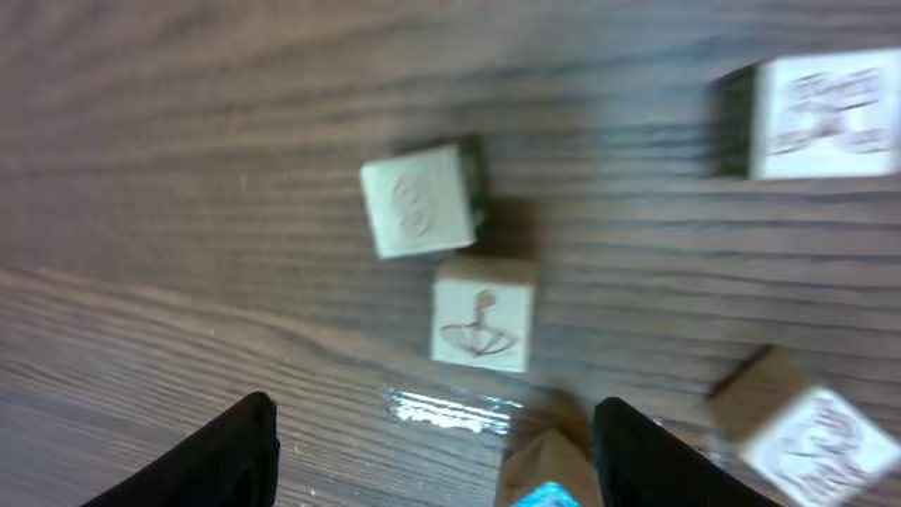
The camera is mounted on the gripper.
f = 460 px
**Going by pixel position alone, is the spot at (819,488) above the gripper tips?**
no

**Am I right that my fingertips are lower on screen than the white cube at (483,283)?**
yes

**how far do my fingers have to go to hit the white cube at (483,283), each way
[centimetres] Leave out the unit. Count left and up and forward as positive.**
[-1.1, 0.4, 5.2]

